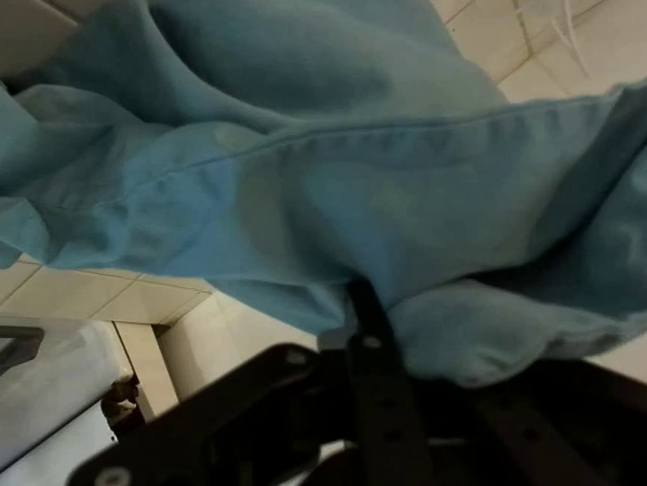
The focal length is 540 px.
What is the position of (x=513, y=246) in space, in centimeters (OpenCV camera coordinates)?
(4.5, 0.1, 13.4)

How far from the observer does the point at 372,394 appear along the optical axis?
10.0cm

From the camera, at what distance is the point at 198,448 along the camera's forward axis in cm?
9.0

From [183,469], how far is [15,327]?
0.567m

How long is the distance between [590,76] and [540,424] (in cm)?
52.1

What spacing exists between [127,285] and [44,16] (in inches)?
14.78

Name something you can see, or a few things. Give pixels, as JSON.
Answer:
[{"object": "cloth", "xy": [365, 180]}]

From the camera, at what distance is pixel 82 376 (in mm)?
636

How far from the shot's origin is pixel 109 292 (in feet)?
1.907

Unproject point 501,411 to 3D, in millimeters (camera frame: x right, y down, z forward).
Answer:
(31, 29, 97)

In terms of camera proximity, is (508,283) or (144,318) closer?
(508,283)

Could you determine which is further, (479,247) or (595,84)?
(595,84)

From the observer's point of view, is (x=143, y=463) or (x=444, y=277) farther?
(x=444, y=277)

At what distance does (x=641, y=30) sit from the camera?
51.8 cm

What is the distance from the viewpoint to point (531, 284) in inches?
5.51

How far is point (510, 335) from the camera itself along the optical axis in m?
0.114

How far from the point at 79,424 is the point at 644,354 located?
0.565 m

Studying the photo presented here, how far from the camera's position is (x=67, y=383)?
0.647 metres
